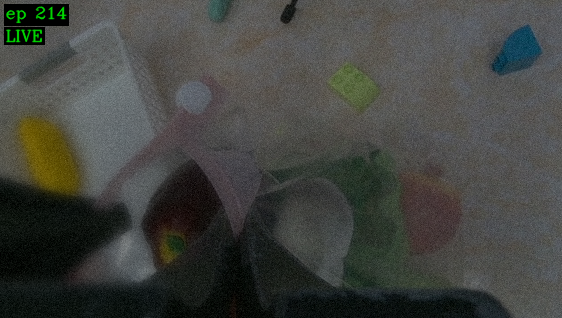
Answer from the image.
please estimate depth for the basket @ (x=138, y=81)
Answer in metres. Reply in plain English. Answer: Depth: 0.418 meters.
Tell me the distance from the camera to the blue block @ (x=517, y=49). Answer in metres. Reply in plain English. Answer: The blue block @ (x=517, y=49) sits about 0.380 meters away.
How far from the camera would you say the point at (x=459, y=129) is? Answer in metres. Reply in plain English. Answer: The point at (x=459, y=129) sits about 0.405 meters away.
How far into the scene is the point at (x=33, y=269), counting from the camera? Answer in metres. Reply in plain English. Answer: I'd estimate 0.185 meters.
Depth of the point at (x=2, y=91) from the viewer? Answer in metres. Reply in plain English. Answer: Estimated at 0.450 meters.
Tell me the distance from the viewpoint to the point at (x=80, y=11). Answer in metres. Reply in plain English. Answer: The point at (x=80, y=11) sits about 0.563 meters away.
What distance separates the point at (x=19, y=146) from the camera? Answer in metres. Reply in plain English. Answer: 0.476 meters from the camera.
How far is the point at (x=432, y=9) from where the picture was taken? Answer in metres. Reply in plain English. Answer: I'd say 0.441 meters.
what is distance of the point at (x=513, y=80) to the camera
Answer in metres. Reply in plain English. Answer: Its depth is about 0.406 meters.
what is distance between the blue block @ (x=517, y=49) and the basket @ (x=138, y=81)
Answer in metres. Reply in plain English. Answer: Close to 0.384 meters.
